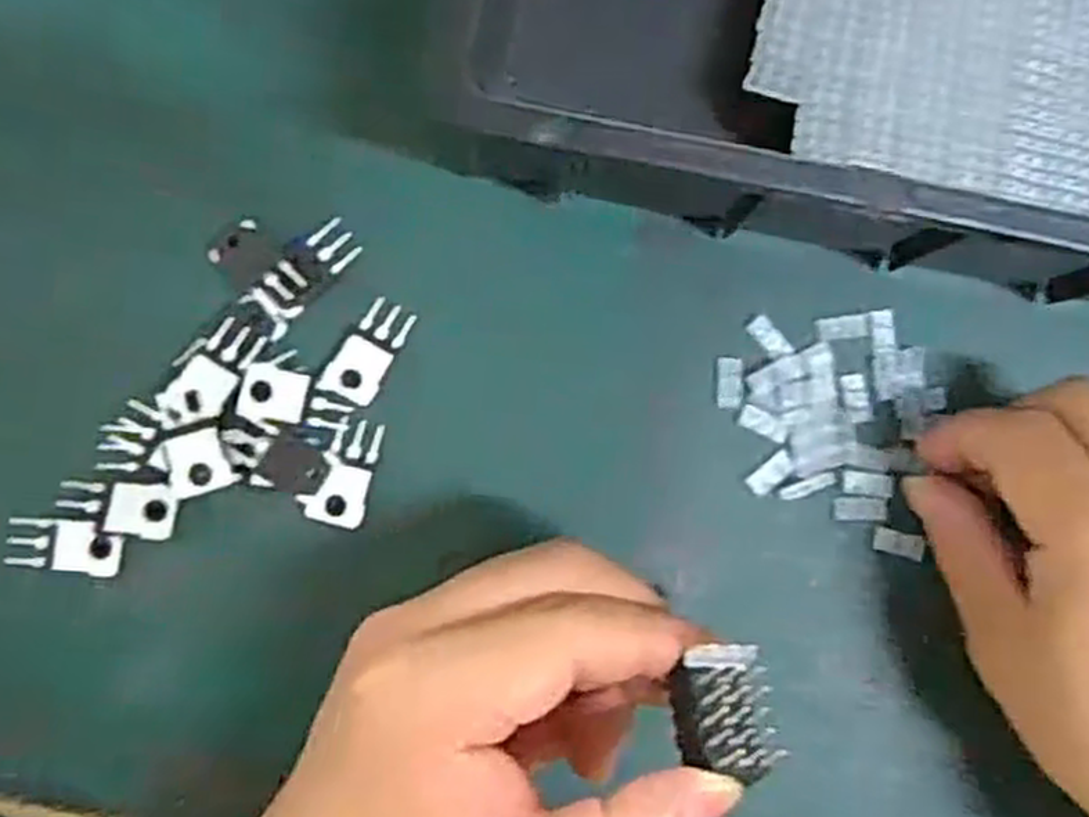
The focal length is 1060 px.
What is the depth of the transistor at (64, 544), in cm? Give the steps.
Opposite edges: (6, 537), (123, 554)
Real size ≈ 3.3 cm
Apparent size = √((123 − 6)² + (554 − 537)²) = 118 px
Distance = focal length × real size ÷ apparent size = 1060 × 3.3 ÷ 118 = 29.6 cm
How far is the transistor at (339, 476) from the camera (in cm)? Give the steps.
Opposite edges: (361, 419), (332, 526)
Real size ≈ 3.2 cm
Apparent size = √((361 − 332)² + (526 − 419)²) = 111 px
Distance = focal length × real size ÷ apparent size = 1060 × 3.2 ÷ 111 = 30.6 cm
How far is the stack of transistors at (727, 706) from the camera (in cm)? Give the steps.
Opposite edges: (740, 644), (740, 785)
Real size ≈ 3.4 cm
Apparent size = 785 − 644 = 141 px
Distance = focal length × real size ÷ apparent size = 1060 × 3.4 ÷ 141 = 25.6 cm
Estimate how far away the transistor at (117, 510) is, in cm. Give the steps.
Opposite edges: (63, 487), (174, 490)
Real size ≈ 3.1 cm
Apparent size = √((174 − 63)² + (490 − 487)²) = 111 px
Distance = focal length × real size ÷ apparent size = 1060 × 3.1 ÷ 111 = 29.6 cm
